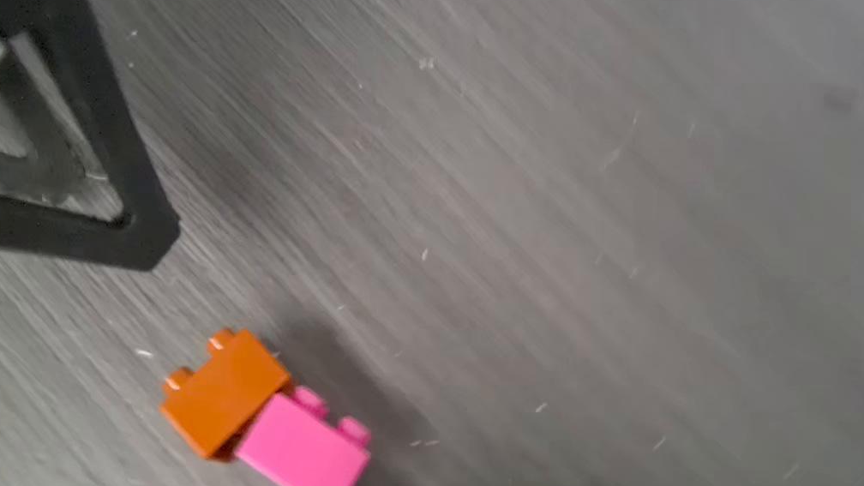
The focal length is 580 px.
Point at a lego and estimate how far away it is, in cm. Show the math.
Pixel: (304, 453)
Opposite edges: (259, 414), (356, 479)
Size in the image = sqrt((356 - 259)^2 + (479 - 414)^2) = 117 px
Actual size: about 3.2 cm
Depth = focal length * actual size / size in the image = 580 * 3.2 / 117 = 15.9 cm
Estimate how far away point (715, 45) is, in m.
0.257
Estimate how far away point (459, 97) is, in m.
0.233
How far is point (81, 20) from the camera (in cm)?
10.7
